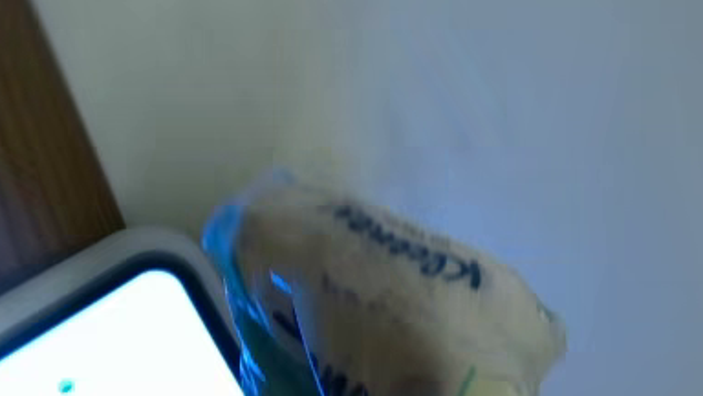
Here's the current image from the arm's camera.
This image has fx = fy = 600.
How far back from the lens is the spot at (462, 230) in centimeters?
Answer: From the viewpoint of this photo, the spot at (462, 230) is 18.5 centimetres away.
the spot at (555, 147) or the spot at (26, 131) nearer to camera
Answer: Of the spot at (555, 147) and the spot at (26, 131), the camera is closer to the spot at (555, 147).
the spot at (390, 235) vs the spot at (99, 352), which is further away
Answer: Between the spot at (390, 235) and the spot at (99, 352), the object deeper in the scene is the spot at (99, 352).
What depth would a depth sensor at the camera report for the spot at (533, 250) in centimeters?
Answer: The camera is separated from the spot at (533, 250) by 17.5 centimetres.
Quick sanity check: the spot at (343, 8) more than 10 centimetres out from the camera? True or false?
Answer: True
Checking: how far is the spot at (390, 235) from the spot at (533, 250) in centimeters?
Answer: As the crow flies, the spot at (390, 235) to the spot at (533, 250) is 10.2 centimetres.
